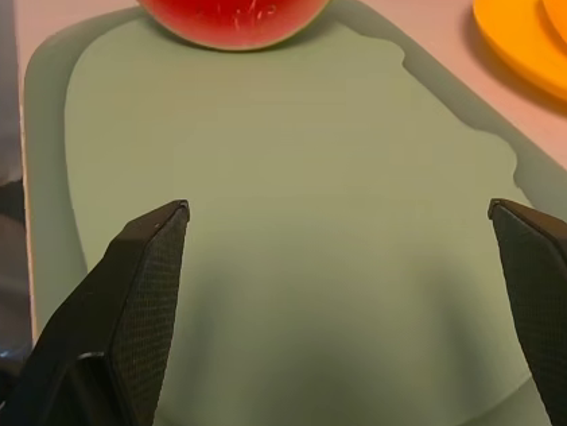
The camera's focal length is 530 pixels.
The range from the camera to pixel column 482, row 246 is 20.4 cm.
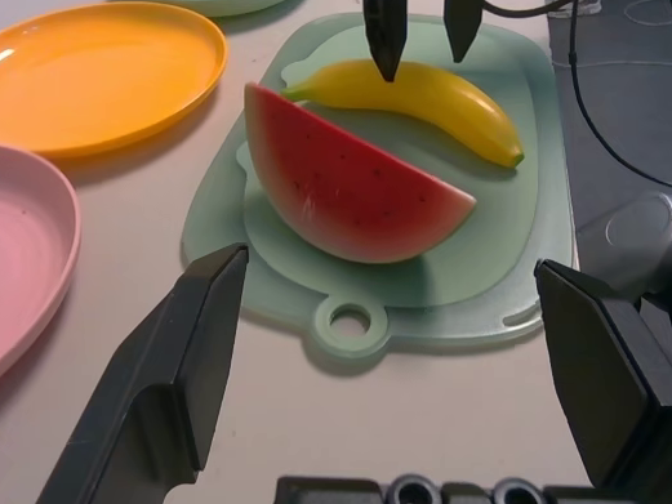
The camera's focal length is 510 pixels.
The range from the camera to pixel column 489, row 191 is 29.1 cm.
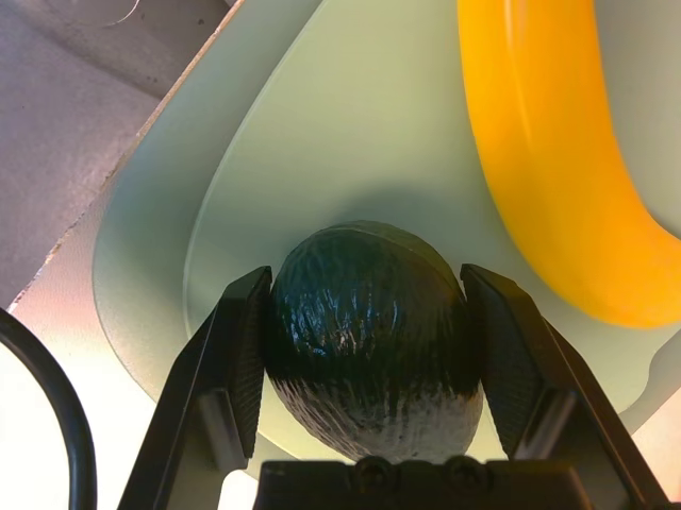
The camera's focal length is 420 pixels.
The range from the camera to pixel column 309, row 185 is 13.5 cm.
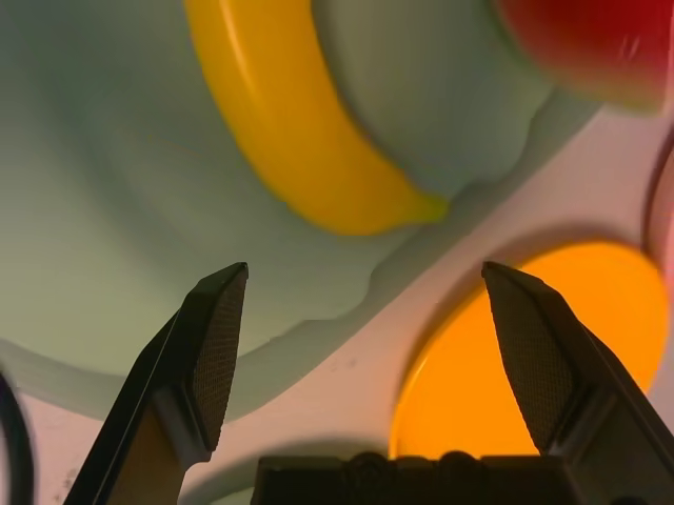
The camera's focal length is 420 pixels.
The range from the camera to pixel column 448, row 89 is 17.2 cm.
